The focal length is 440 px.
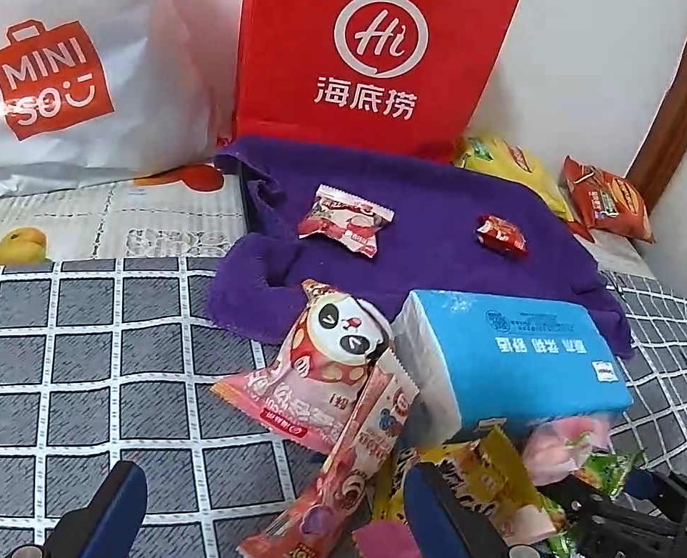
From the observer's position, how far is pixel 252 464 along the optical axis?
0.203 meters

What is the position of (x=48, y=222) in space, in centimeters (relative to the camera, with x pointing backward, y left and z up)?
(-29.3, 23.1, 5.5)

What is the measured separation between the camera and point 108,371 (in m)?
0.214

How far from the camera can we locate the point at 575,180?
1.948ft

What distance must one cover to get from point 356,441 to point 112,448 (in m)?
0.121

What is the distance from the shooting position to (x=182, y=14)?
38.4cm

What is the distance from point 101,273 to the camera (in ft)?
0.828

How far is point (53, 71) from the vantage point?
0.254 metres

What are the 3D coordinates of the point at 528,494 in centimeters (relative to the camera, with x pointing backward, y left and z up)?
(-18.0, -9.3, -9.8)

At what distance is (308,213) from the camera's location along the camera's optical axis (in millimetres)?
364

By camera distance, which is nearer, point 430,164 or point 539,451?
point 539,451

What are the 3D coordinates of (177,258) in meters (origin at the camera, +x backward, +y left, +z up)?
(-0.282, 0.111, 0.016)

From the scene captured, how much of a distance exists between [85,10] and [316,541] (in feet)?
1.163

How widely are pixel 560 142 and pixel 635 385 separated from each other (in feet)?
1.358

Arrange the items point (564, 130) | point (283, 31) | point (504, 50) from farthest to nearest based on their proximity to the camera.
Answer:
point (564, 130)
point (504, 50)
point (283, 31)

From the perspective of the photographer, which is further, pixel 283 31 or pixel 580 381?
pixel 283 31

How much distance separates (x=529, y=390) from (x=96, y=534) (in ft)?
0.701

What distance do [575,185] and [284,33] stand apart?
1.563 feet

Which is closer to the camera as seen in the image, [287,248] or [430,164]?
[287,248]

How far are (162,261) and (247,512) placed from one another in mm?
173

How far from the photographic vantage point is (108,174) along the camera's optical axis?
341 mm

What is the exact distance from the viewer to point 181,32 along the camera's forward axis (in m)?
0.313

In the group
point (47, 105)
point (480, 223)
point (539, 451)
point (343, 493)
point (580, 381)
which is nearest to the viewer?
point (343, 493)
